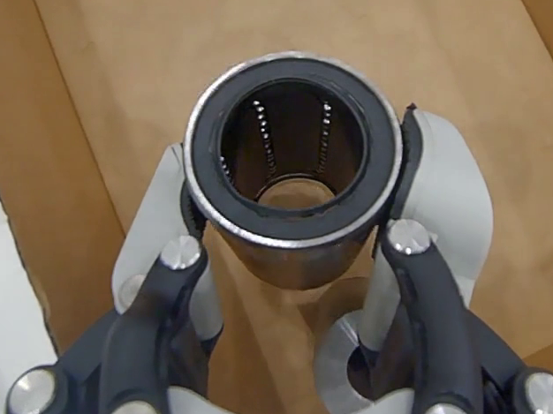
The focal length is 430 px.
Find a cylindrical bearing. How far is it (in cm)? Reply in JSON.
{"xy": [291, 146], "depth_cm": 13.7}
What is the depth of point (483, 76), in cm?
18.0
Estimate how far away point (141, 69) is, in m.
0.184
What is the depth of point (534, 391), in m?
0.067
